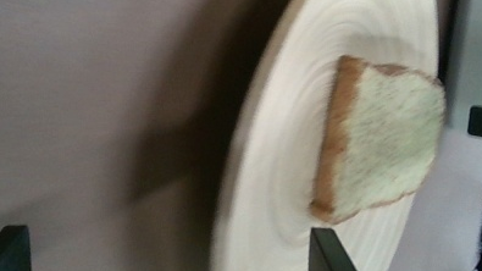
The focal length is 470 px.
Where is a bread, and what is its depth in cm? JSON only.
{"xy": [378, 138], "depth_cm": 31.4}
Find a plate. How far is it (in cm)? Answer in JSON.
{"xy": [342, 22], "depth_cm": 27.6}
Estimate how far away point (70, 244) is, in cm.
18.2
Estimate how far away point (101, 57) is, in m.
0.179
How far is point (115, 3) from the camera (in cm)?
17.9
